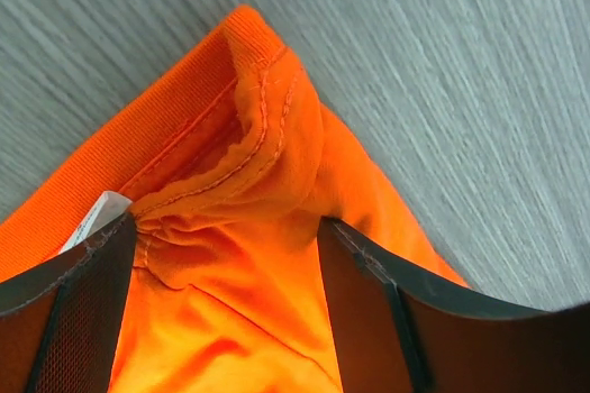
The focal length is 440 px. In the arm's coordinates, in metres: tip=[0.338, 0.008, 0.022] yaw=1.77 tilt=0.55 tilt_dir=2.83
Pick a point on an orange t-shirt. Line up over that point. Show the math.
Orange t-shirt: at (232, 158)
Where the gripper would land: (229, 226)
Offset right in the image ≈ -0.001 m
Offset up in the image ≈ 0.028 m
Image right, in the arm's axes = (cos(yaw), sin(yaw)) = (cos(1.77), sin(1.77)) = (-0.198, 0.980)
Image up, in the arm's axes = (-sin(yaw), cos(yaw)) = (-0.980, -0.198)
Move = offset right × image right + offset up × image up = -0.001 × (-0.198, 0.980) + 0.028 × (-0.980, -0.198) = (-0.027, -0.007) m
Goal = tip + move = (0.338, 0.008) + (-0.027, -0.007) = (0.311, 0.001) m
Length of the move = √((-0.027)² + (-0.007)²) = 0.028 m
Lined up to begin with (within 0.02 m)? 0.028 ≥ 0.02, so no
